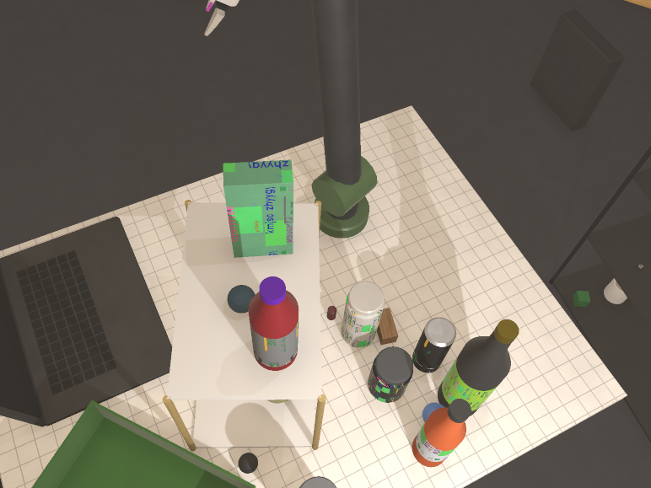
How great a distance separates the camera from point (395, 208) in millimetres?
1337

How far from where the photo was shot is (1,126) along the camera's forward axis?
2.385 m

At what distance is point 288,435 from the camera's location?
3.541 ft

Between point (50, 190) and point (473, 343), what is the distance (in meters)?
1.786

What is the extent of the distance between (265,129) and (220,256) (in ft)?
5.112

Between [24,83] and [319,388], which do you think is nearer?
[319,388]

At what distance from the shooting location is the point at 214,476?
1.042 m

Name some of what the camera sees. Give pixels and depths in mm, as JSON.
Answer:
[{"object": "block", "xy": [387, 328], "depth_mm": 1162}, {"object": "laptop", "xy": [71, 325], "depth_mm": 1155}, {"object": "bottle", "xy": [441, 433], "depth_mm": 937}]

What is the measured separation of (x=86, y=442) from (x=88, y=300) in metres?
0.260

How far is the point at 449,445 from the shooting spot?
948 millimetres

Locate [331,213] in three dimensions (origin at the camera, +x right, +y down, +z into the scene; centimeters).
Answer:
(1.2, -5.9, 123.6)

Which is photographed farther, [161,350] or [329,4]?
[161,350]

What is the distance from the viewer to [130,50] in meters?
2.620

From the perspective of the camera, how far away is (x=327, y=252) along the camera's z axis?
4.180 feet

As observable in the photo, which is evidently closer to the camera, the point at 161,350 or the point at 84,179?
the point at 161,350

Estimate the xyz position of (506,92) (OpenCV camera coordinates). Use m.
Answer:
(0.740, -0.621, 2.602)

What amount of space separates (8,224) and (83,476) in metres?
1.397

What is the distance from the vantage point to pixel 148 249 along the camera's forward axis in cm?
125.8
